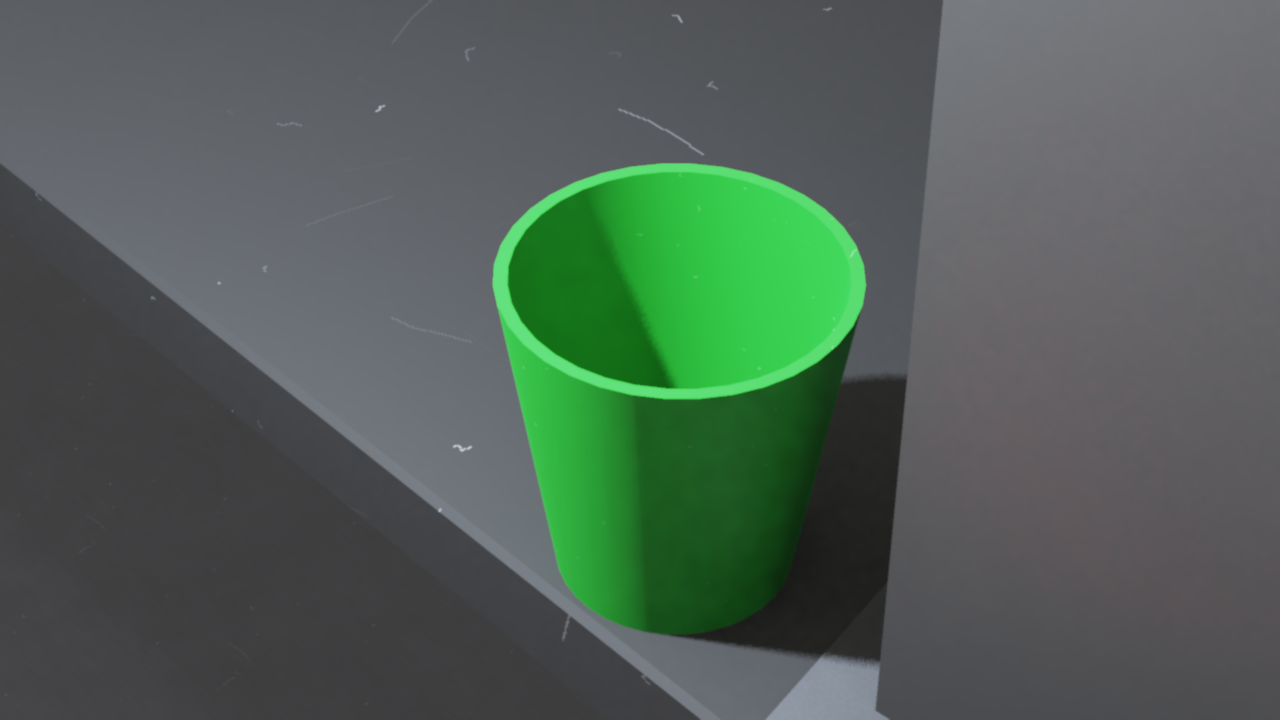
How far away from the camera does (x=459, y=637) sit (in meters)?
1.853

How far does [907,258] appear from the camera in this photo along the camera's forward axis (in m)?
0.698

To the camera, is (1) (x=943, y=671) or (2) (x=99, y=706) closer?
(1) (x=943, y=671)

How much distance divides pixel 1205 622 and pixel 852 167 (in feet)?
0.870

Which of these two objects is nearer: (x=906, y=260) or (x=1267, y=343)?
(x=1267, y=343)

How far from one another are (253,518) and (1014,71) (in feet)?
5.067

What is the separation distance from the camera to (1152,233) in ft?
1.471

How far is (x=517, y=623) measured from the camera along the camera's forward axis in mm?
623

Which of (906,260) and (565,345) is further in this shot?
(906,260)

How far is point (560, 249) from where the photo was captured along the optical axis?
23.05 inches

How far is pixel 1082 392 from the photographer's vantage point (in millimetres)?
480

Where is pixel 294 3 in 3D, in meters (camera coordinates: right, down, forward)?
(-0.106, -0.109, 0.791)

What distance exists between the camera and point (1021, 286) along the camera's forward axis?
0.476 meters

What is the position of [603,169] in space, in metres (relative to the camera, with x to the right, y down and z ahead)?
(-0.010, -0.054, 0.728)

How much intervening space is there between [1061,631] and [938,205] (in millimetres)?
96

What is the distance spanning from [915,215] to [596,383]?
0.667ft

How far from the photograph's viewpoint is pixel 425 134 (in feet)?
2.428

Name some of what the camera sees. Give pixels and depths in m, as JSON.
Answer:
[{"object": "cup", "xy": [677, 314], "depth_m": 0.608}]
